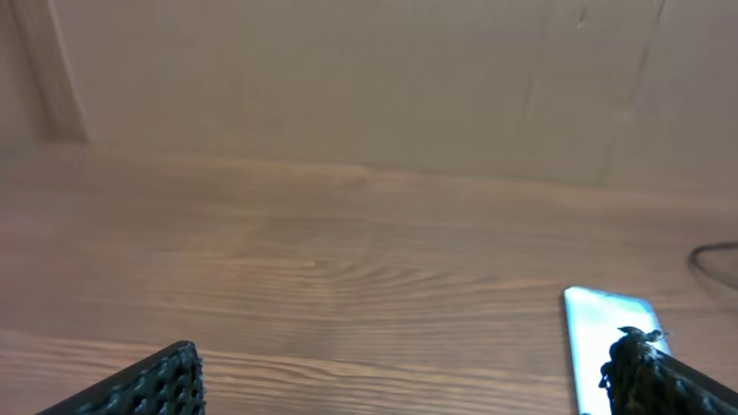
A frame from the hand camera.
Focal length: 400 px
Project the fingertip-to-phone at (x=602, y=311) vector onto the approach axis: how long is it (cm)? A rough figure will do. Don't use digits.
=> Twenty-one centimetres
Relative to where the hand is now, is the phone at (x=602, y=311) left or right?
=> Right
